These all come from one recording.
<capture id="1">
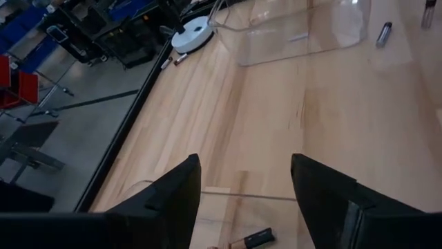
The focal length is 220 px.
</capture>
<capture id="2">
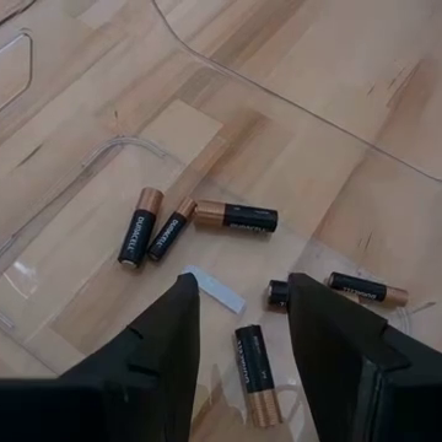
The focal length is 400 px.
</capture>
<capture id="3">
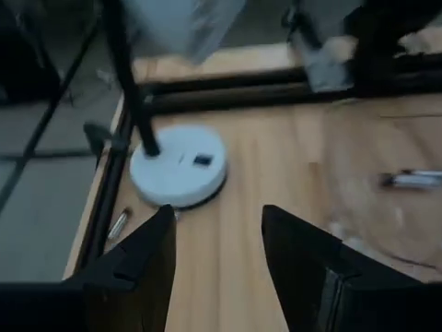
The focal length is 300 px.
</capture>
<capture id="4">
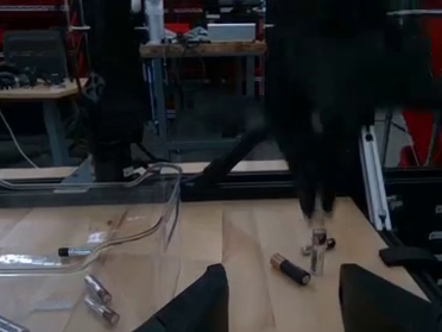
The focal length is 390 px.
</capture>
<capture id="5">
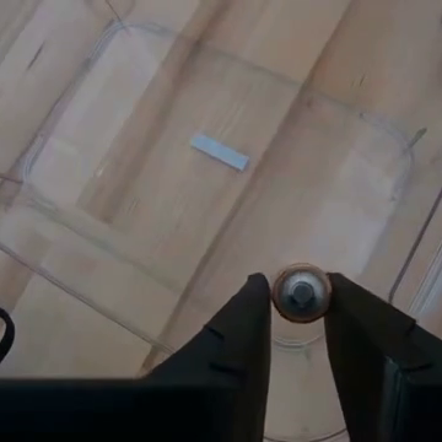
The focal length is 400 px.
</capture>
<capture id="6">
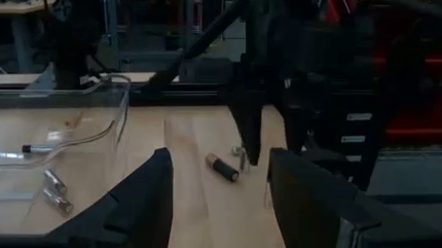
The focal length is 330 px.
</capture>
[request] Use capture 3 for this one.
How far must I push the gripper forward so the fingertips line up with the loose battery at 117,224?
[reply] 8.5 inches.
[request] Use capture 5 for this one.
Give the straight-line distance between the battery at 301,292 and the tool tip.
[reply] About 0.6 inches.
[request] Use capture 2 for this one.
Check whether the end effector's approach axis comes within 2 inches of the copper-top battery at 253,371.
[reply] No.
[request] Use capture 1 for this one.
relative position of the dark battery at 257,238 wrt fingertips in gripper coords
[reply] It needs 1.1 inches to the right, 5.7 inches down and 3.7 inches forward.
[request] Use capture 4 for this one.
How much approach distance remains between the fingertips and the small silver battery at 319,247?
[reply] Looks like 10.6 inches.
